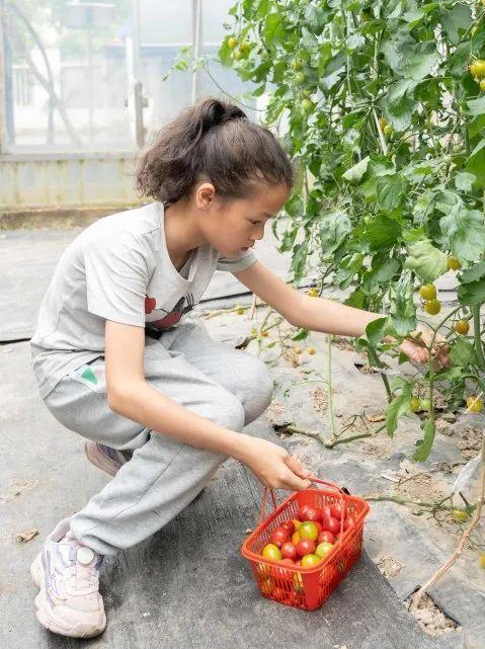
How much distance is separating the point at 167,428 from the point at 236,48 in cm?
149

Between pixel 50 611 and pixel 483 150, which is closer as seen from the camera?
pixel 483 150

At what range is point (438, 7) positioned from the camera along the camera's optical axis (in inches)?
54.1

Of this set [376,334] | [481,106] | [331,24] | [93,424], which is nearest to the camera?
[481,106]

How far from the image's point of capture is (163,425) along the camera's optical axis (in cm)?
142

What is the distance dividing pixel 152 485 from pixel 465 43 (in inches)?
36.5

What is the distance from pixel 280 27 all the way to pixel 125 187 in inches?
161

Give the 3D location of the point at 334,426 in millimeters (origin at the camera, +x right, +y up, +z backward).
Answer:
(240, -267, -2148)

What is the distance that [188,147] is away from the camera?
5.07ft

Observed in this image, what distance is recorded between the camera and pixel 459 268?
144cm

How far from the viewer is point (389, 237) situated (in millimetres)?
1301

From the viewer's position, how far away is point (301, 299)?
183 centimetres

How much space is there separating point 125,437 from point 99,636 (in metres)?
0.37

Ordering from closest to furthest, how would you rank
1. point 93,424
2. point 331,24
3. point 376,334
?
1. point 376,334
2. point 93,424
3. point 331,24

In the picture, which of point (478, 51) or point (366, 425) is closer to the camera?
point (478, 51)

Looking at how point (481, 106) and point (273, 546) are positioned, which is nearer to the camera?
point (481, 106)

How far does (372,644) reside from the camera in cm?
134

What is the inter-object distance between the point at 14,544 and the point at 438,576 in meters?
0.87

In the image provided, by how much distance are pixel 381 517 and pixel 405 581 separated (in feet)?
0.70

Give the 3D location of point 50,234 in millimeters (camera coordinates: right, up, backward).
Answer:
(-1305, 611, -5582)

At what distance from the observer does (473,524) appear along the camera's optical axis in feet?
4.41

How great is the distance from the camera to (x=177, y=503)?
5.00 ft

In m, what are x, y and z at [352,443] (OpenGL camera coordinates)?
(0.28, -0.30, -2.06)
